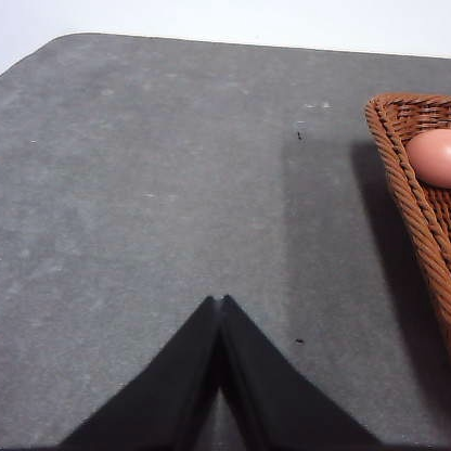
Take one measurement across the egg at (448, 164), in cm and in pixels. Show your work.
Actual size ≈ 4.3 cm
Endpoints: (448, 129), (448, 188)
Size in pixels = 188 - 129 = 59 px
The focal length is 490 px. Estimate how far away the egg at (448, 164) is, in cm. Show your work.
Depth = focal length × actual size / size in pixels = 490 × 4.3 / 59 = 35.7 cm
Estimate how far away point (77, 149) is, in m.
0.434
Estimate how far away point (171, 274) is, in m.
0.305
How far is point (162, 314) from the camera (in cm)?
27.8
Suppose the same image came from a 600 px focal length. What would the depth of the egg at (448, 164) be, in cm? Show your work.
Depth = focal length × actual size / size in pixels = 600 × 4.3 / 59 = 43.7 cm
